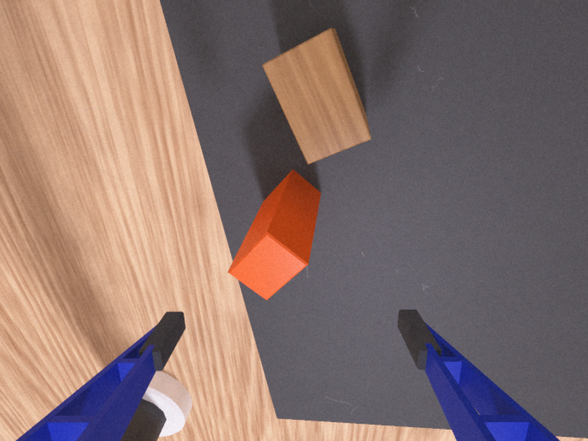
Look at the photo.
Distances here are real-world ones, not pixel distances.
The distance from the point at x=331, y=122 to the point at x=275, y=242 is 6cm.
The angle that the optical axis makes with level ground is 59°.
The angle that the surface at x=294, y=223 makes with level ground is 90°.
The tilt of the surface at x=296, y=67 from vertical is 90°.
